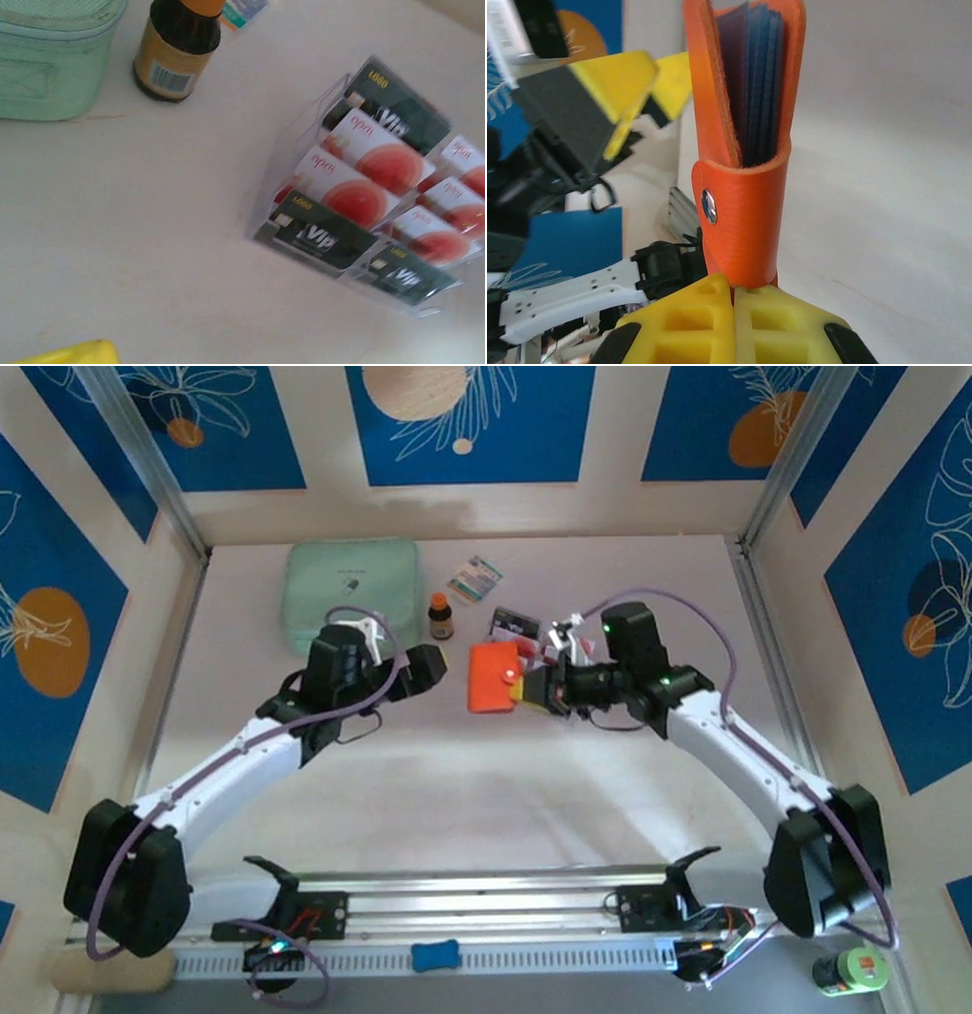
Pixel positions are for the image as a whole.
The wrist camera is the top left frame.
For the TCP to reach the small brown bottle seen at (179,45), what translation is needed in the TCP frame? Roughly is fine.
Left: 8 centimetres, up: 7 centimetres, forward: 18 centimetres.

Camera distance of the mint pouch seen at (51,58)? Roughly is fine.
19 centimetres.

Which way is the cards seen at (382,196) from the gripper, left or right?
Right.

